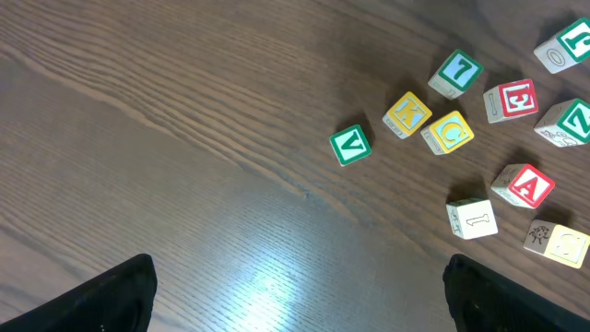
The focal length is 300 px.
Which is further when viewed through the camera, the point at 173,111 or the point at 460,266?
the point at 173,111

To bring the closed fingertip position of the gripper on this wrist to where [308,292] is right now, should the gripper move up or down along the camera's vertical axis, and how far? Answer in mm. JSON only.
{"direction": "down", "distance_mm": 97}

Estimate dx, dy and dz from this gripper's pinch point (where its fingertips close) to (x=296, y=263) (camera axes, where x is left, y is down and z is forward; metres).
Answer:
(0.000, 0.067, 0.218)

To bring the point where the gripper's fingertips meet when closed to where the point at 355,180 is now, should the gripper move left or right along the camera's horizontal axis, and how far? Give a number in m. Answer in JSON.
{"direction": "right", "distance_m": 0.061}

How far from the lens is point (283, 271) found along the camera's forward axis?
31.4cm

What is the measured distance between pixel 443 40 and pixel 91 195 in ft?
1.380

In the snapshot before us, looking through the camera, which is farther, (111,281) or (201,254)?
(201,254)

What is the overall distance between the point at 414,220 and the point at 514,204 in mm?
92

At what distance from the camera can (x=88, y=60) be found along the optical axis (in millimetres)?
350

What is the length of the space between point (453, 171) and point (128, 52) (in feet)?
1.242

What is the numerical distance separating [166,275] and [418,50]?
0.361 metres

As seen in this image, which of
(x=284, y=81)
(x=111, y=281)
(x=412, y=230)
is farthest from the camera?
(x=284, y=81)

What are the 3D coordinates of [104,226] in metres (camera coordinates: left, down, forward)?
(0.220, 0.068, 0.340)

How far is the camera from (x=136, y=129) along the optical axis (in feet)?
1.113

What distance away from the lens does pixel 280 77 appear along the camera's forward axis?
321 mm

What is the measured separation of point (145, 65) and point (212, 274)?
0.247 meters

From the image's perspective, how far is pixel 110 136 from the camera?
1.125 ft

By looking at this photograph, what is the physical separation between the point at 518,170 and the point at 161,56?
38.1 centimetres

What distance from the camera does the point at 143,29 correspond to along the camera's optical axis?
1.123ft

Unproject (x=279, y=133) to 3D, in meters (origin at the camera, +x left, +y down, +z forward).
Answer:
(0.018, -0.035, 0.319)

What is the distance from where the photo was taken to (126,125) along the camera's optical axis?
341mm

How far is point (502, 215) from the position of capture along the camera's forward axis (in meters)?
0.289

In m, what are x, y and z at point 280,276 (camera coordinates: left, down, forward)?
(0.017, 0.115, 0.315)

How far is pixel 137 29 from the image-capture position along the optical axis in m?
0.343

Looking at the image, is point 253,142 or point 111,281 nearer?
point 111,281

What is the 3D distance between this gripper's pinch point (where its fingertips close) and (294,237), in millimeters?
222

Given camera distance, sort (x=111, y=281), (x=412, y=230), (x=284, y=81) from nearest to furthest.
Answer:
1. (x=111, y=281)
2. (x=412, y=230)
3. (x=284, y=81)
